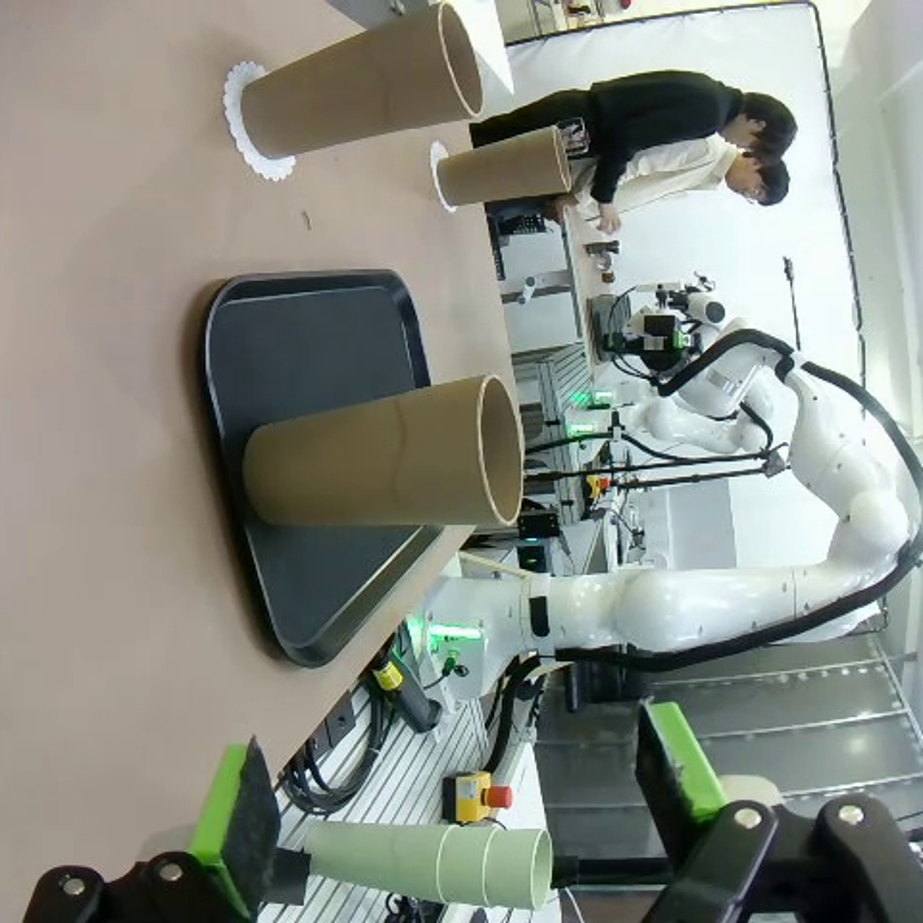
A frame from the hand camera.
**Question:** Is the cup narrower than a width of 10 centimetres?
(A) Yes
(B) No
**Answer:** A

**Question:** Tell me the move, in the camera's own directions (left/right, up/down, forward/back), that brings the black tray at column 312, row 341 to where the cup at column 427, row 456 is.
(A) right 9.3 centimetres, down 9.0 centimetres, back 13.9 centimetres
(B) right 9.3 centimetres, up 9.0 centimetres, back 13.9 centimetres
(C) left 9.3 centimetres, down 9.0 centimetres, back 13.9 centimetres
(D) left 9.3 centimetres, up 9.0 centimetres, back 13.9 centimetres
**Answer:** A

